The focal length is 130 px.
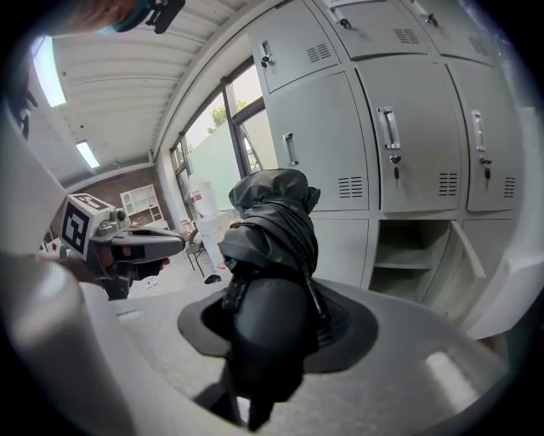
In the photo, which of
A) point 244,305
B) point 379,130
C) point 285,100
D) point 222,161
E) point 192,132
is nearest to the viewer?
point 244,305

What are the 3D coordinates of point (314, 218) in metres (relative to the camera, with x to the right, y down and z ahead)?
(0.146, 0.010, 0.451)

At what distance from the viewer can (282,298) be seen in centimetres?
8.0

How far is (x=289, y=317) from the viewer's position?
0.073m

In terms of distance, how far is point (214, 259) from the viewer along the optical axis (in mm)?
1503

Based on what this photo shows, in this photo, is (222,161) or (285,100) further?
(222,161)

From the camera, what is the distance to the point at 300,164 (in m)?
0.412

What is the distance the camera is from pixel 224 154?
178.2 centimetres

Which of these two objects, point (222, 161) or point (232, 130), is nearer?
point (232, 130)

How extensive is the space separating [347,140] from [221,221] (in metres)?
1.418

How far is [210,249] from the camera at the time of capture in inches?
58.02

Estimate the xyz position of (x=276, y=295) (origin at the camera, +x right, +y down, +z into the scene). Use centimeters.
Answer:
(0.2, 5.6, 8.1)

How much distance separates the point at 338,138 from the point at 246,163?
4.583ft

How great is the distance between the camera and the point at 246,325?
0.068 meters

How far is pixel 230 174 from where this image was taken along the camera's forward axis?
1862 mm

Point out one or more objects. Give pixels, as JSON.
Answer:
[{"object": "umbrella", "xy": [272, 256]}]

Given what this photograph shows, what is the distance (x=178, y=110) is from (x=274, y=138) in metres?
2.565

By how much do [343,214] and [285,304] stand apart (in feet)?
1.260
